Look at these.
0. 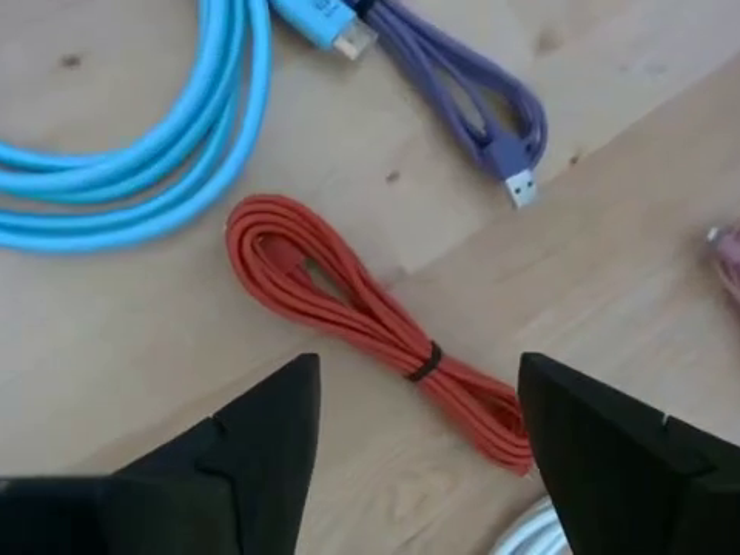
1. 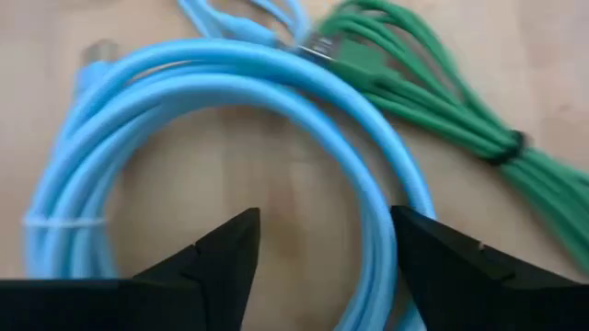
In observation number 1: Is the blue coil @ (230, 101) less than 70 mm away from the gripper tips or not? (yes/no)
Yes
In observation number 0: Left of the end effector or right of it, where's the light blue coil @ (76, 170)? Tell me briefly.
Aligning the TCP with the light blue coil @ (76, 170) requires a shift to the left.
